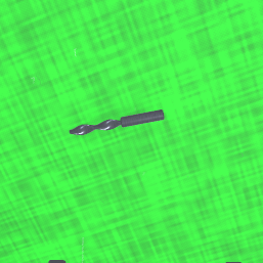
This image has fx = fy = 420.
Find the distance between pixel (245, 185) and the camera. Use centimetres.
35.6 centimetres

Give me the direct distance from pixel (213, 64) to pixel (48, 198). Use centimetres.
17.7 centimetres

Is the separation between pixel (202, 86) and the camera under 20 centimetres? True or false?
false

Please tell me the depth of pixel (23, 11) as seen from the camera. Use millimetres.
305 millimetres

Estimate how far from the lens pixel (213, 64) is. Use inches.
12.6 inches

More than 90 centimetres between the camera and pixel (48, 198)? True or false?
false

